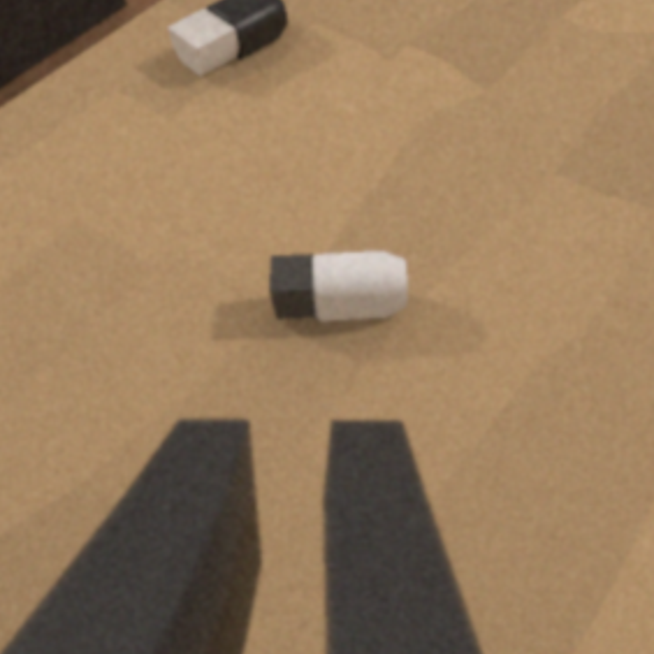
which of the plug at [337, 286] and the point at [200, 54] does the camera see from farther away -> The point at [200, 54] lies farther out.
What distance separates the point at [546, 137] from the camera in inches? -> I'd estimate 9.3 inches.
How far from the camera would you say the point at [61, 110] is in inches? -> Roughly 10.3 inches from the viewpoint.
How far off is the point at [8, 349] from whoever took this picture in inches? -> 7.9 inches from the camera.
is the point at [599, 349] more distant from the lens than the point at [355, 61] -> no
Where along the depth axis is the point at [608, 409], counting from the camera in inches? -> Roughly 6.8 inches.
